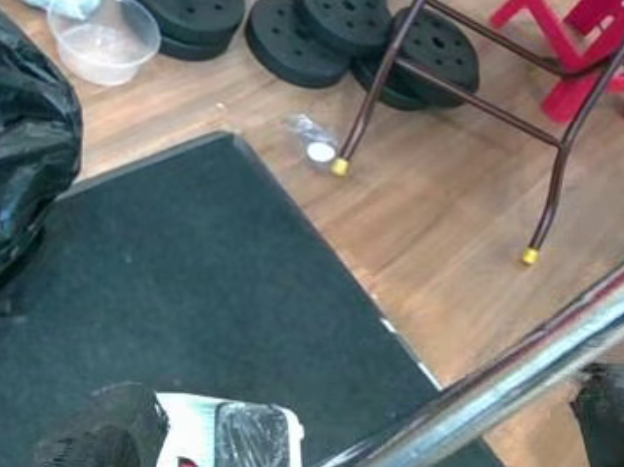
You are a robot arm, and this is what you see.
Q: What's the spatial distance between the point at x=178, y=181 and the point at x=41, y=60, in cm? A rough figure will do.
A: 32 centimetres
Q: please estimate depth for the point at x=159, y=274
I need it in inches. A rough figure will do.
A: 40 inches
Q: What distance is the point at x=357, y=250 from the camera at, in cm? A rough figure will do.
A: 122 centimetres
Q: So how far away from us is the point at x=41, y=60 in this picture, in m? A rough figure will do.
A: 0.85 metres
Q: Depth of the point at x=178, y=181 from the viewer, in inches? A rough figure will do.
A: 44 inches
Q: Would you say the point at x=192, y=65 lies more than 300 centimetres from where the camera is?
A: Nope
